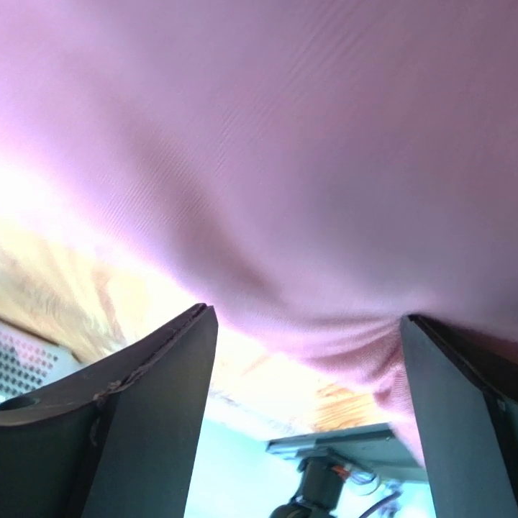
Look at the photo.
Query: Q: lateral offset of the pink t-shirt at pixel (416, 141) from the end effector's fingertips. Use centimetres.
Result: 2.5 cm to the right
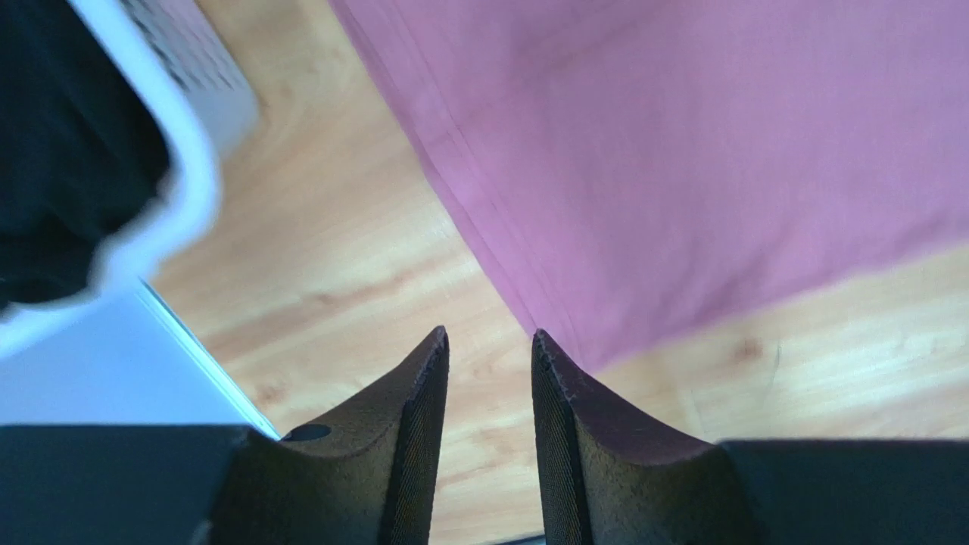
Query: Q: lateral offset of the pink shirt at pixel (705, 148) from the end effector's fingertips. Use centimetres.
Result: 10.7 cm to the right
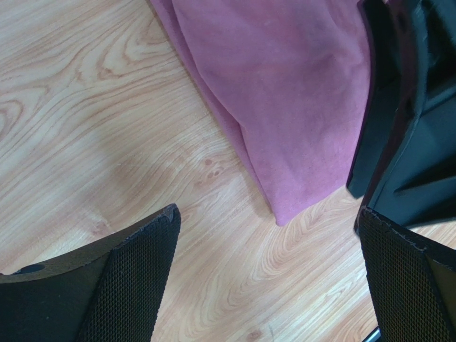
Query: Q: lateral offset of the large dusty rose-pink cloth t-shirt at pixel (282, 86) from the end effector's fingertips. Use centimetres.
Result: 1.1 cm to the right
